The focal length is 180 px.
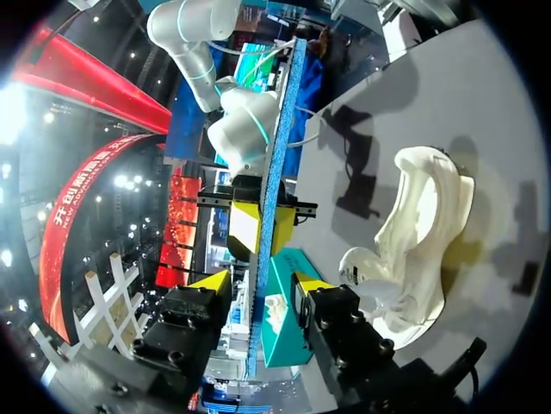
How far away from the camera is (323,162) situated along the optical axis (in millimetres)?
645

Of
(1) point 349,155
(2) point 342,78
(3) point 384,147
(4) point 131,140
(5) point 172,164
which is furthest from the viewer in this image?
(5) point 172,164

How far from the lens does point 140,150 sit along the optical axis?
457.2 cm

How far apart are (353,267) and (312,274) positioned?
0.386m

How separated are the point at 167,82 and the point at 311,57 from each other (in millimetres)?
5219

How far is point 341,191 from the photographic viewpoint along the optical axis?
19.54 inches

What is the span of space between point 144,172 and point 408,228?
672.5cm

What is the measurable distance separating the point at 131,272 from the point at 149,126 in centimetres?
461.2

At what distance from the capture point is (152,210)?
19.269ft

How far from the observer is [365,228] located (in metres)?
0.365

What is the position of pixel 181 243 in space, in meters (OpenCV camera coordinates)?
(-3.292, 1.389, 6.173)

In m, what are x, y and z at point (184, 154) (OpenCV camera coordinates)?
(-1.064, -0.648, 2.059)

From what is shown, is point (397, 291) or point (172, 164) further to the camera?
point (172, 164)

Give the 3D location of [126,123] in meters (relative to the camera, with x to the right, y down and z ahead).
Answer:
(-4.121, -2.391, 3.669)

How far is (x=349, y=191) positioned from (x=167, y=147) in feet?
7.489

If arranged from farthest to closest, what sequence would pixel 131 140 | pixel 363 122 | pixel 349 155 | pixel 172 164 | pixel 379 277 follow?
pixel 172 164 → pixel 131 140 → pixel 349 155 → pixel 363 122 → pixel 379 277

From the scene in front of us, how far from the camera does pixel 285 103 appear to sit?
72mm

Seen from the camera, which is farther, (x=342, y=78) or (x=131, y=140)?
(x=131, y=140)

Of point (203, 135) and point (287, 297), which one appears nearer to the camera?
point (287, 297)

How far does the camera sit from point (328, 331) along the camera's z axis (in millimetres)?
61

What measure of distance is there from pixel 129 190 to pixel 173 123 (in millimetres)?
4164

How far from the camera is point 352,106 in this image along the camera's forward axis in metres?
0.452

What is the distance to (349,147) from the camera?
473 millimetres
